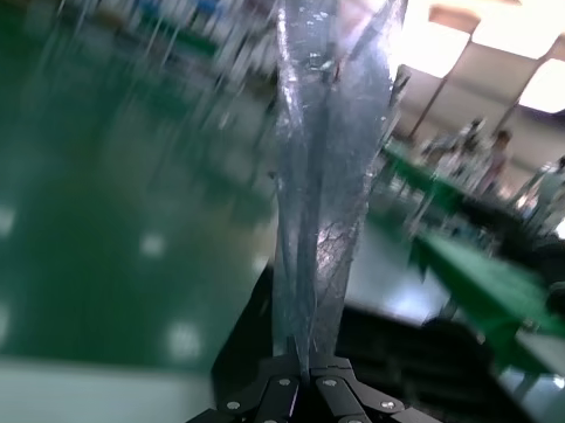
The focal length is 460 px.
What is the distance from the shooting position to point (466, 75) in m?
6.934

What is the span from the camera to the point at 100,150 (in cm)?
283.0

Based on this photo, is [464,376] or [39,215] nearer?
[464,376]

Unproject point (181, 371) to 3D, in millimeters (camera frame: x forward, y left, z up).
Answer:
(1600, 343, -544)

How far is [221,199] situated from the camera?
10.323 ft

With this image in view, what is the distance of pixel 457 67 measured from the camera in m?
6.936

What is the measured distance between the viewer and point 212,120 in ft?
16.147

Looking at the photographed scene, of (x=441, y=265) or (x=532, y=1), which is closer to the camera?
(x=441, y=265)

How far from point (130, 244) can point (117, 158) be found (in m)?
0.949

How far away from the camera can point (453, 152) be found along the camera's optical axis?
5924mm

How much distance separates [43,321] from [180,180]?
5.553ft

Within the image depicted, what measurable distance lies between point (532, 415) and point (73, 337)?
4.462 ft

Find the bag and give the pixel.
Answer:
[326,161]

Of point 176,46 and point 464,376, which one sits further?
point 176,46

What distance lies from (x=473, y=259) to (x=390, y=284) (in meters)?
1.460

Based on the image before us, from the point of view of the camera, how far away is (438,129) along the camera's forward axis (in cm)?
724.3

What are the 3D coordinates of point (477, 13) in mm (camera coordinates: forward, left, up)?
(6660, -2932, 2973)

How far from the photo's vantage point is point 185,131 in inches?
160.90
